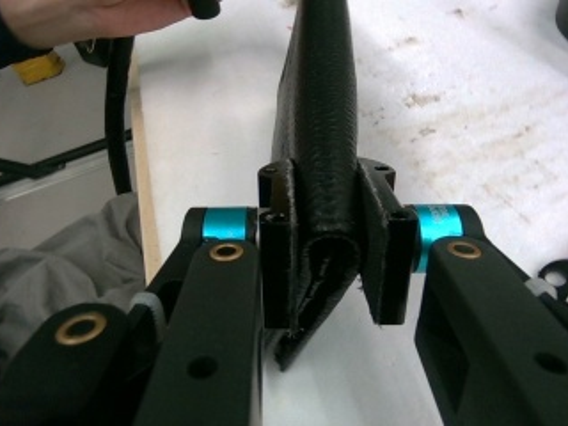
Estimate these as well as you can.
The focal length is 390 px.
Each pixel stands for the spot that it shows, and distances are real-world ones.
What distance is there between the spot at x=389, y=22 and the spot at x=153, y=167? They're about 22 cm apart.
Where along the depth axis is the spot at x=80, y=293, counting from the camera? The spot at x=80, y=293 sits about 32 cm away.
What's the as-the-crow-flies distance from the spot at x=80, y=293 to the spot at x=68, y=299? approx 1 cm
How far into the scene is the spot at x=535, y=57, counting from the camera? The spot at x=535, y=57 sits about 24 cm away.
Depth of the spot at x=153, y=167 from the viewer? It's roughly 25 cm from the lens.
